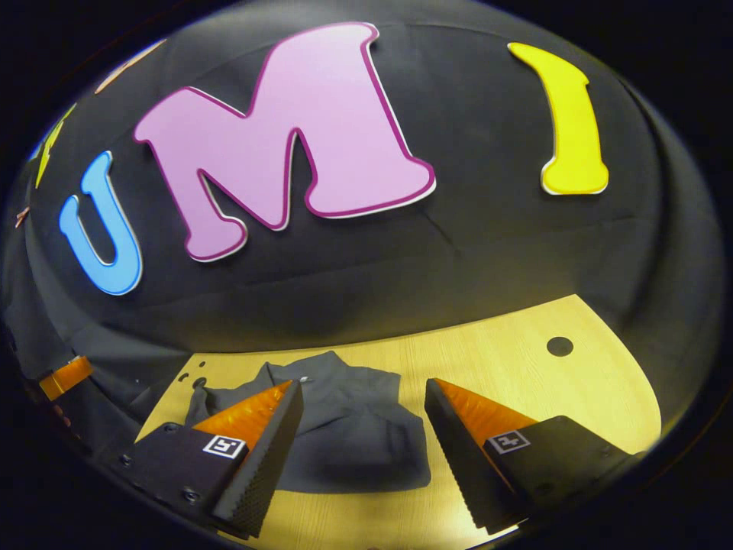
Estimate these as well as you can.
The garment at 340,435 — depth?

29.9 cm

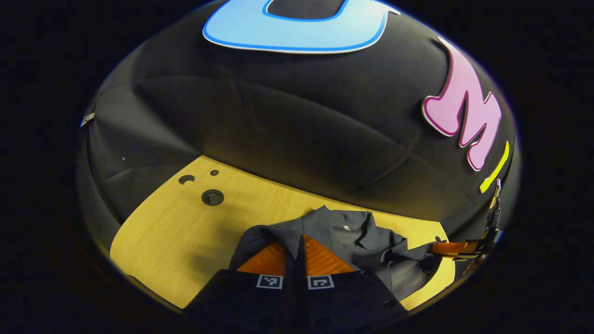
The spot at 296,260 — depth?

9.2 cm

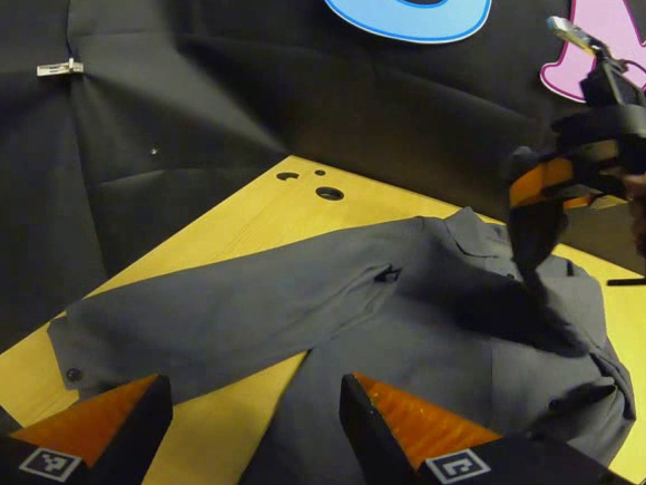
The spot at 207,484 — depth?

20.5 cm

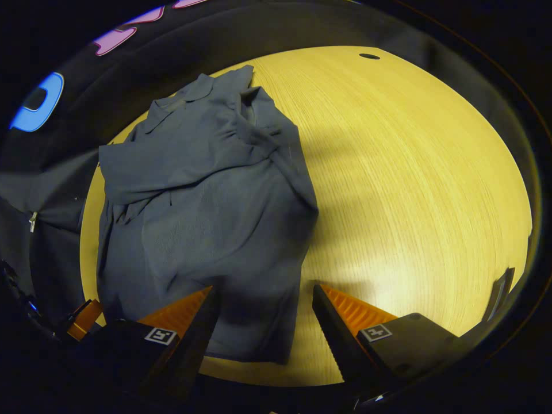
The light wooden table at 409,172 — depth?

15.5 cm

